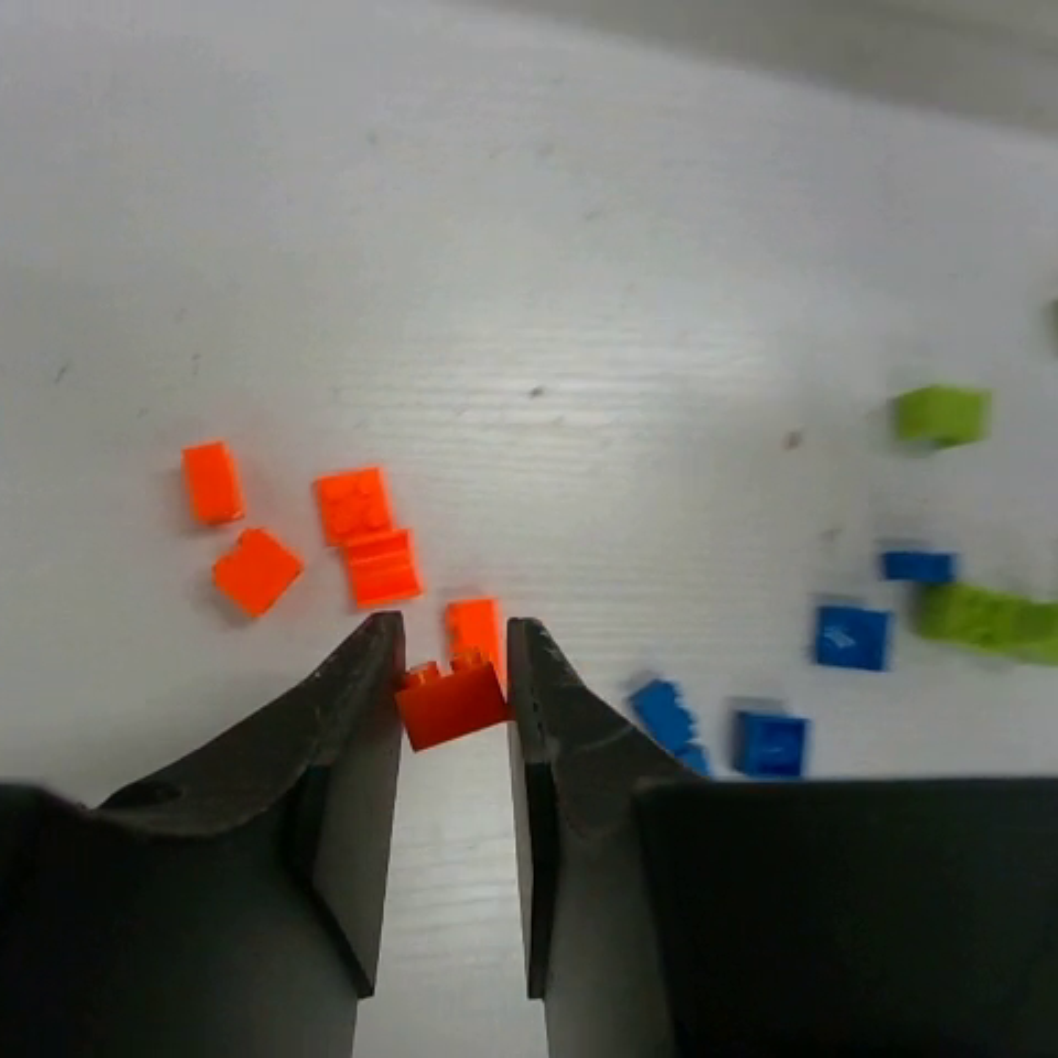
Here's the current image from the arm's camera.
<question>Is the orange brick at <353, 505> closer to the left or right edge of the photo?</question>
<answer>left</answer>
<question>Suppose the orange brick at <353, 505> stays put and the blue brick at <666, 721> is blown away from it. Would the blue brick at <666, 721> drift to the right in the photo?</question>
<answer>yes</answer>
<question>If this image were displayed mirrored, would the blue lego at <854, 633> show up on the right or left half?</question>
<answer>left</answer>
<question>To set a cup down as far from the blue lego at <854, 633> as possible, which side of the image should it go on, left or right?</question>
<answer>left</answer>
